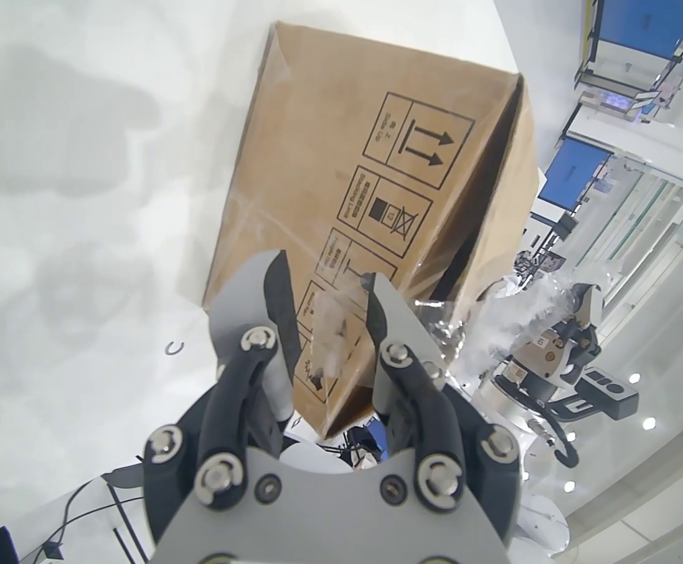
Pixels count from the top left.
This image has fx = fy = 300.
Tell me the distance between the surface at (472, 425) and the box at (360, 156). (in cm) Approximately 13.9 cm
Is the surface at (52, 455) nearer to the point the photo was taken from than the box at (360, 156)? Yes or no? No
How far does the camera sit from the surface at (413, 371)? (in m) Approximately 0.083 m
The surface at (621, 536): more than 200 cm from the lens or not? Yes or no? Yes
